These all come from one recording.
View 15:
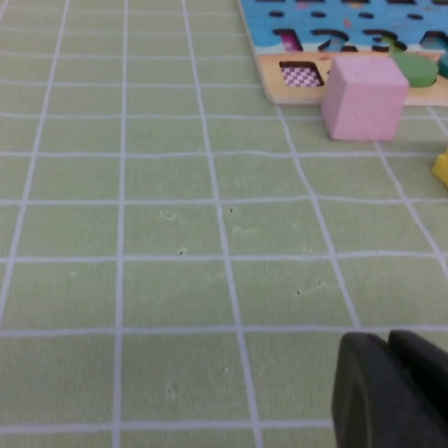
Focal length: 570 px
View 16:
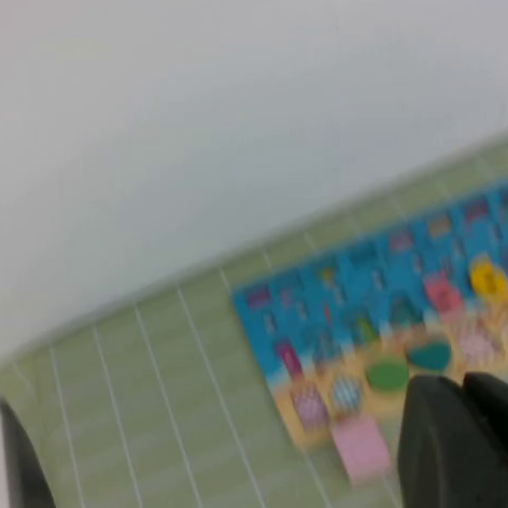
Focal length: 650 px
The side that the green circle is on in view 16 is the right.
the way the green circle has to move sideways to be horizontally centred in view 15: left.
